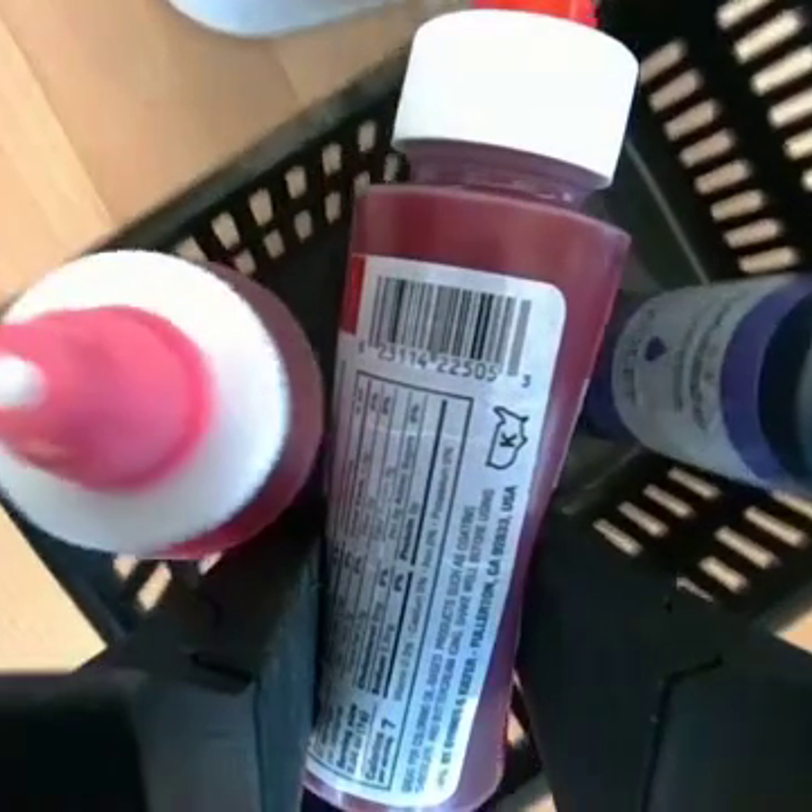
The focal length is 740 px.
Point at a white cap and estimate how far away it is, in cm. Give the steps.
Position in the image: (519, 82)
Edge pixels: (409, 67), (628, 111)
Apparent span = √((628 − 409)² + (111 − 67)²) = 223 px
Real span ≈ 2.4 cm
Depth = focal length × real span / apparent span = 740 × 2.4 / 223 = 8.0 cm
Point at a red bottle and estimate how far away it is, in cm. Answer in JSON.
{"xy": [483, 274], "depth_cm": 7.7}
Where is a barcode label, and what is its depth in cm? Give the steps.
Position in the image: (438, 319)
Edge pixels: (372, 310), (525, 338)
Apparent span = √((525 − 372)² + (338 − 310)²) = 156 px
Real span ≈ 1.7 cm
Depth = focal length × real span / apparent span = 740 × 1.7 / 156 = 8.1 cm
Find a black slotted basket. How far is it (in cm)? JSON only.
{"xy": [790, 172], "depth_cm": 14.2}
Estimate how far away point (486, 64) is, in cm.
7.6
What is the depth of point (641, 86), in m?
0.161
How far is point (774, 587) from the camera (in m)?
0.130
